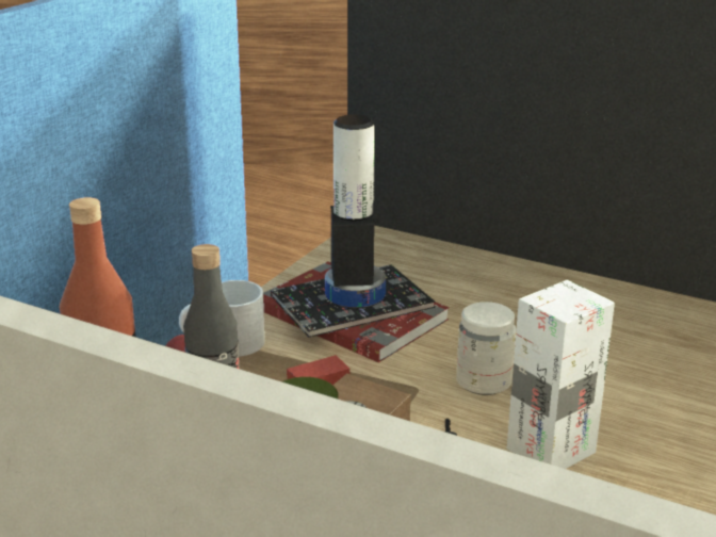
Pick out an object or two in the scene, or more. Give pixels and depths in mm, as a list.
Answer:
- book (335, 318): 1445 mm
- can (353, 166): 1387 mm
- jar (486, 348): 1291 mm
- box (558, 374): 1120 mm

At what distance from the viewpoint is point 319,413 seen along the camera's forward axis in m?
0.414

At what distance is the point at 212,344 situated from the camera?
1181 mm

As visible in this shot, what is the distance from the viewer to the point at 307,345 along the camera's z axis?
1.436 metres

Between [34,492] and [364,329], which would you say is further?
[364,329]

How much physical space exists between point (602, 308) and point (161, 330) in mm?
902

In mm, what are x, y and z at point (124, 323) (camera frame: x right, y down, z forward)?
(-249, 59, 1137)

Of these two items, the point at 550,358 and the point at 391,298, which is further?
the point at 391,298

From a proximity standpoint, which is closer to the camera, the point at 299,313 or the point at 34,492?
the point at 34,492

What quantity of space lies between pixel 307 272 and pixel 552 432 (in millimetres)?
553

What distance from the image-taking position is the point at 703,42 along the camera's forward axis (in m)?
1.421

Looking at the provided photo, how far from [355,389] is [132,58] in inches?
26.38

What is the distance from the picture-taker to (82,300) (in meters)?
1.113

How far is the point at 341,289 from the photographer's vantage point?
4.778 feet

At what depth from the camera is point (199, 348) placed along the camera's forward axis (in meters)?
1.185

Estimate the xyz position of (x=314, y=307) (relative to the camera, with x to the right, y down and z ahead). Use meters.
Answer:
(-0.060, 0.054, 1.473)

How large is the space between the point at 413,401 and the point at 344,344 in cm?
15.6

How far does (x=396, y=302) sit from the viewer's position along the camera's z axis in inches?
58.59
